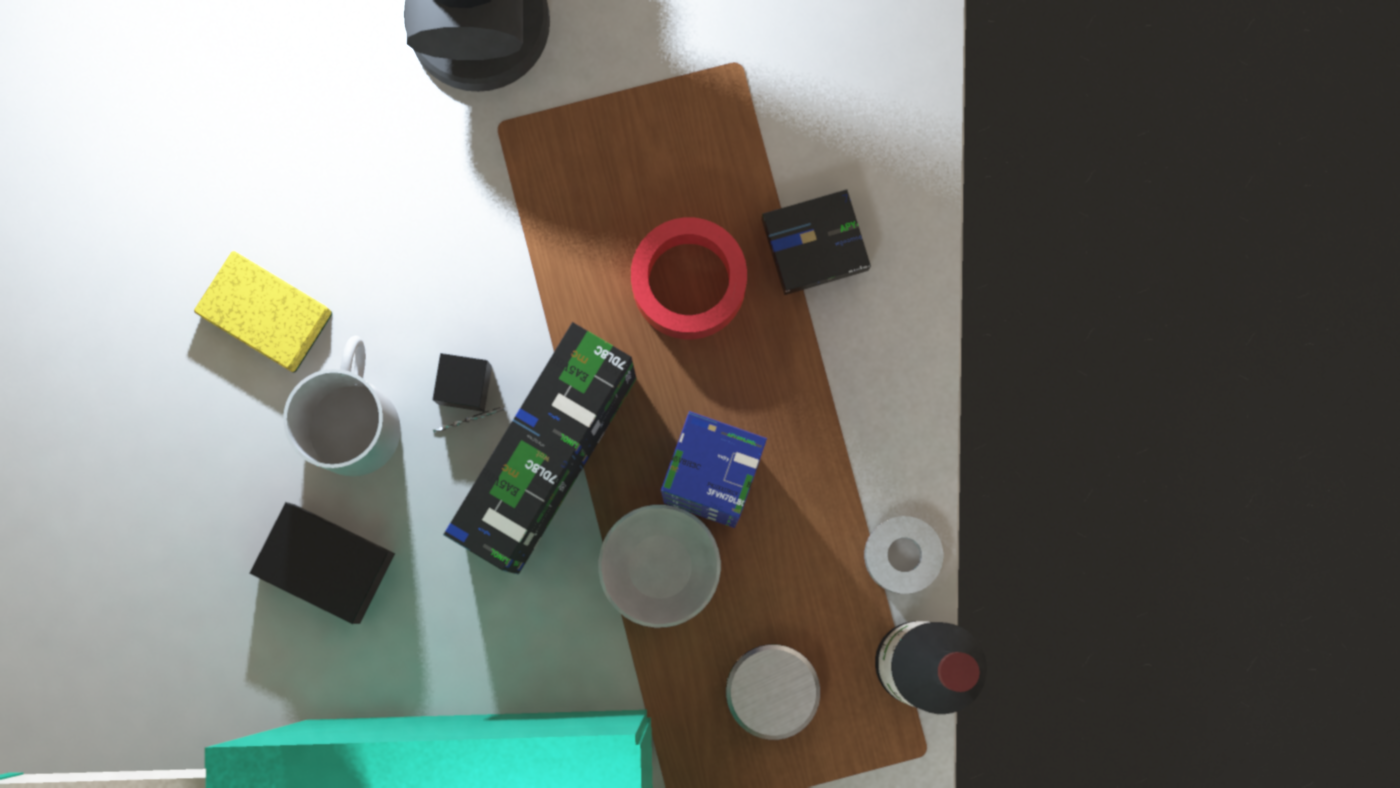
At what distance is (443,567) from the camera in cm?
182.8

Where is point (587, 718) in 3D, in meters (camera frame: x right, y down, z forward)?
(-0.096, 0.277, 1.682)

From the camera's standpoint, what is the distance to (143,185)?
1.867m

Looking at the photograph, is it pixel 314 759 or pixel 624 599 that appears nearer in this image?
pixel 314 759

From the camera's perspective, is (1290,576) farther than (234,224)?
Yes

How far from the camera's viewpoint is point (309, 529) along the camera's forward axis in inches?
70.32

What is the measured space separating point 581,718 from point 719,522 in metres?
0.243

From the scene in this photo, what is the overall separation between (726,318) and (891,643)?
332 millimetres

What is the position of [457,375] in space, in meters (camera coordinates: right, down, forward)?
(-0.222, -0.017, 1.804)

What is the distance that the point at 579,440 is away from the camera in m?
1.680

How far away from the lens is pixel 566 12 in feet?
6.193

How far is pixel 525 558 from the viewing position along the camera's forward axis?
1.798 meters

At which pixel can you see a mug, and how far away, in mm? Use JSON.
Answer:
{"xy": [342, 418], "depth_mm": 1839}

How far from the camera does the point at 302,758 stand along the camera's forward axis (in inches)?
56.22

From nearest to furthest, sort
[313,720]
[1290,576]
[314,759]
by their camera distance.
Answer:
[314,759] < [313,720] < [1290,576]

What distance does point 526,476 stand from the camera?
167.6cm

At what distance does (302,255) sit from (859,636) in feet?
2.077

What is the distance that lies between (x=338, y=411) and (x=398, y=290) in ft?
0.417
